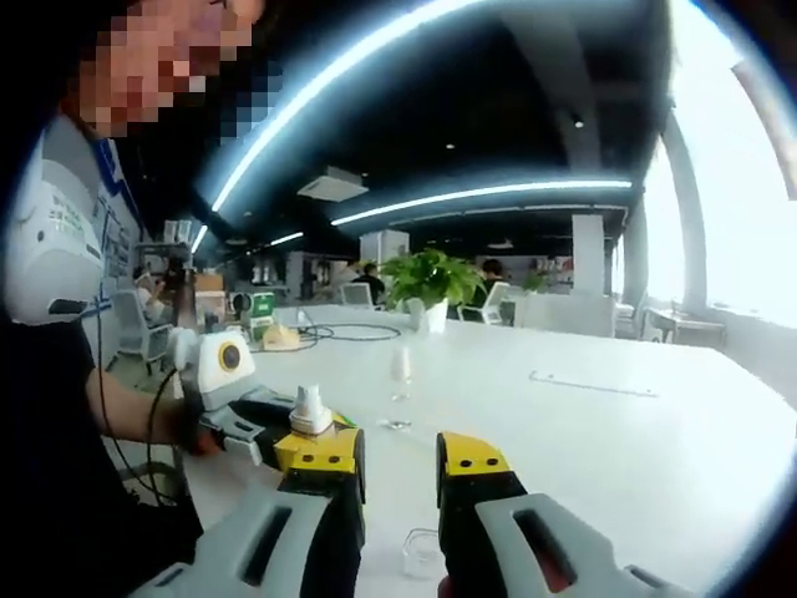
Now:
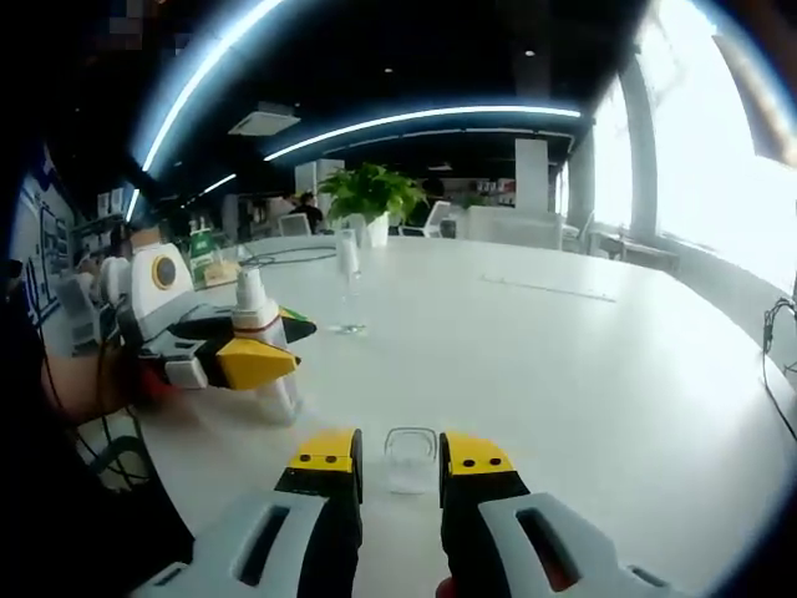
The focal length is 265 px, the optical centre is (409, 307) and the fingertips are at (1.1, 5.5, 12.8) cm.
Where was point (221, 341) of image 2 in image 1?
[278, 434]
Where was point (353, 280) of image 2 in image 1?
[404, 385]
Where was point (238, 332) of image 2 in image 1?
[294, 431]
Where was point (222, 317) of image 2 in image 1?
[280, 406]
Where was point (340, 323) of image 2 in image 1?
[388, 417]
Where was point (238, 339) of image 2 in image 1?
[294, 436]
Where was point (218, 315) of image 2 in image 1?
[276, 403]
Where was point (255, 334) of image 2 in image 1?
[310, 437]
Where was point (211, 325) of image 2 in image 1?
[269, 412]
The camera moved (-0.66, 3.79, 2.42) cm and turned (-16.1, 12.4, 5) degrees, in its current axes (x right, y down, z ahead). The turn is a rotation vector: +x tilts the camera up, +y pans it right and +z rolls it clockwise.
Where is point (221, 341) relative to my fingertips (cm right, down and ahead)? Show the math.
In image 1: (278, 434)
Lens distortion: too large to triangulate
Estimated depth ≈ 13.5 cm
Right of the camera ≈ -11.9 cm
Down from the camera ≈ 2.2 cm
Offset = (right, down, depth) - fingertips = (-11.9, 2.2, 13.5) - (1.1, 5.5, 12.8) = (-13.0, -3.3, 0.7) cm
Between the fingers? no
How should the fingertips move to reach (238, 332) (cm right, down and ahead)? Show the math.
In image 1: (294, 431)
Lens distortion: too large to triangulate
Estimated depth ≈ 14.0 cm
Right of the camera ≈ -10.7 cm
Down from the camera ≈ 1.6 cm
Offset = (right, down, depth) - fingertips = (-10.7, 1.6, 14.0) - (1.1, 5.5, 12.8) = (-11.8, -3.9, 1.2) cm
Between the fingers? no
